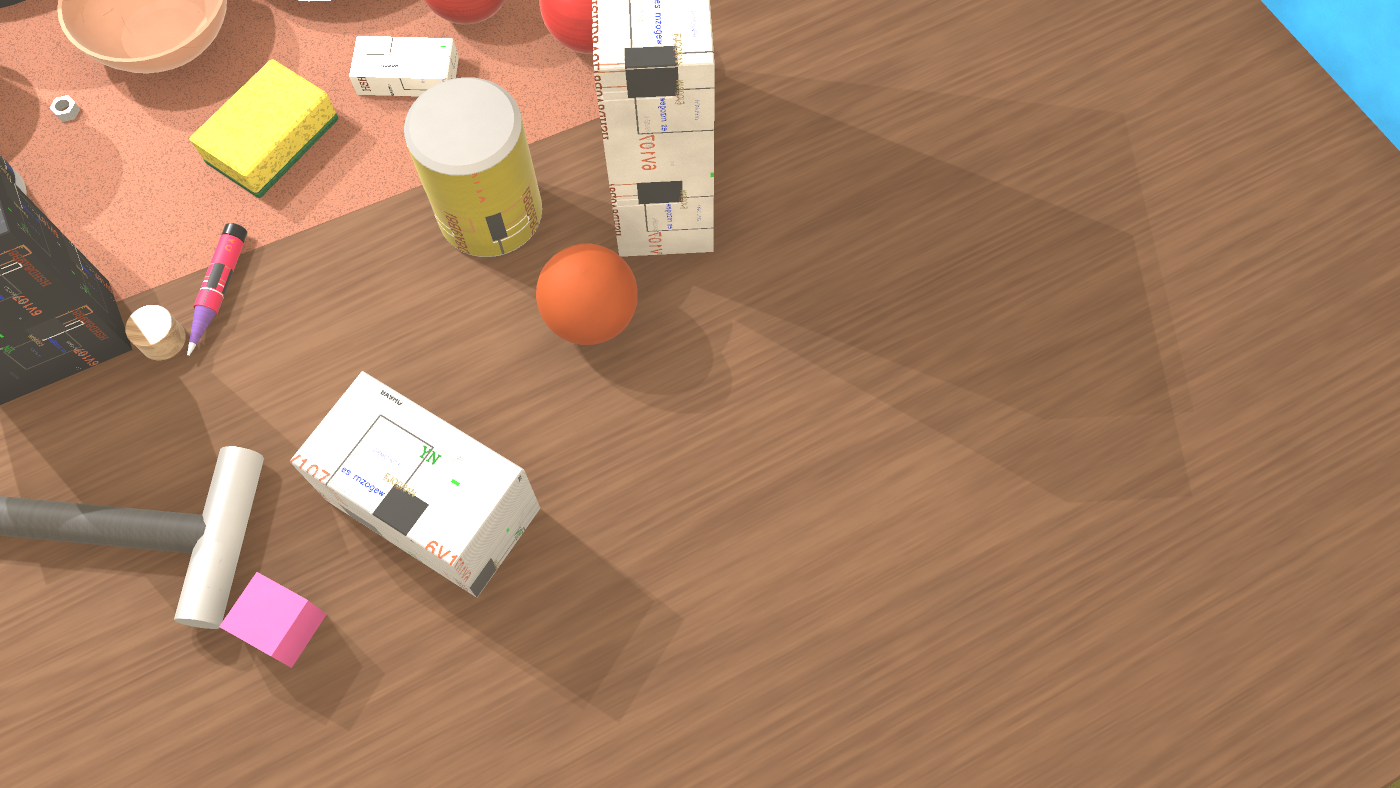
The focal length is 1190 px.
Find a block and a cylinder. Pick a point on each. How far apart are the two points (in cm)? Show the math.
Block: pixel (273, 619), depth ≈ 69.8 cm
Cylinder: pixel (155, 332), depth ≈ 78.8 cm
Gap across the image ≈ 20.5 cm
Depth gap = 78.8 - 69.8 = 9.0 cm
Straight-line distance = √(gap across the image² + depth gap²) = √(20.5² + 9.0²) = 22.4 cm
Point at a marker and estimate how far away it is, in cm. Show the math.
Location: (216, 280)
Opposite edges: (188, 355), (237, 224)
Apparent span = √((237 - 188)² + (355 - 224)²) = 140 px
Real span ≈ 9.9 cm
Distance = focal length × real span / apparent span = 1190 × 9.9 / 140 = 84.2 cm
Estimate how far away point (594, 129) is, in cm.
87.7
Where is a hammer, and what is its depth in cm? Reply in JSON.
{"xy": [161, 531], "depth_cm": 73.2}
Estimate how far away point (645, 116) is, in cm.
68.8
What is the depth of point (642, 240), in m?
0.81
